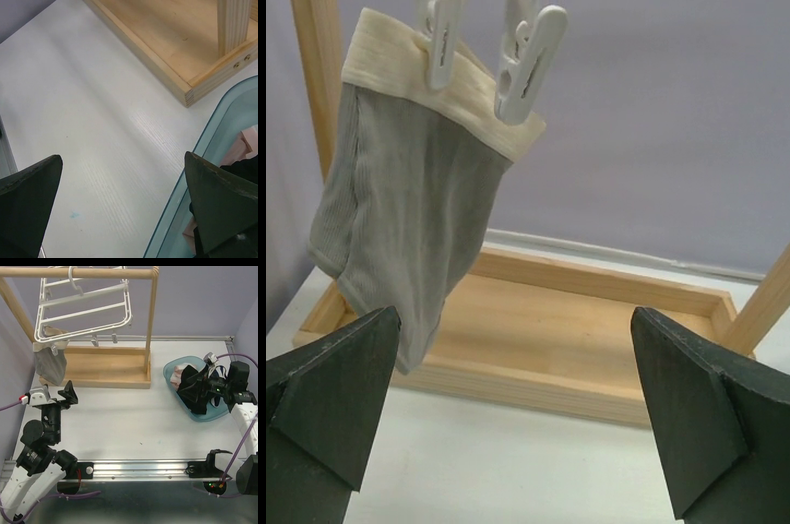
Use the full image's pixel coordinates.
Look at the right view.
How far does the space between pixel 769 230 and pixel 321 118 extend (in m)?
0.738

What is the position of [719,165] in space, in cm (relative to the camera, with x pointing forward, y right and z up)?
(69.8, 31.5, 15.9)

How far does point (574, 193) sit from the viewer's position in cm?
74.5

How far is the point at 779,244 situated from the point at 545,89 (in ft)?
1.703

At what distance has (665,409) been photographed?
0.378 feet

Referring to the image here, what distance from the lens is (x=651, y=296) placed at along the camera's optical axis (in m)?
0.670

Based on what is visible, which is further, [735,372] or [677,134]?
[677,134]

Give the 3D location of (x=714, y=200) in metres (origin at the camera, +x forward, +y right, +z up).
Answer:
(0.739, 0.324, 0.107)

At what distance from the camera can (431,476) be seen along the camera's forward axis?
1.389 feet

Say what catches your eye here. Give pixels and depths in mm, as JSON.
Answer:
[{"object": "grey underwear", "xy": [398, 207], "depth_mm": 250}]

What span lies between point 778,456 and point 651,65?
64.3 centimetres

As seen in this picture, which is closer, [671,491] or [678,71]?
[671,491]

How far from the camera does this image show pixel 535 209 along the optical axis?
2.521 ft

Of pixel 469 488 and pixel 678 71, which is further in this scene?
pixel 678 71

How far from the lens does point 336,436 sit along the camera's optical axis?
0.337 ft

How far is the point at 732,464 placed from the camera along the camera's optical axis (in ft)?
0.252

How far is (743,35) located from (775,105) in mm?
120

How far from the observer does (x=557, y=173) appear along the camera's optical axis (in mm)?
724
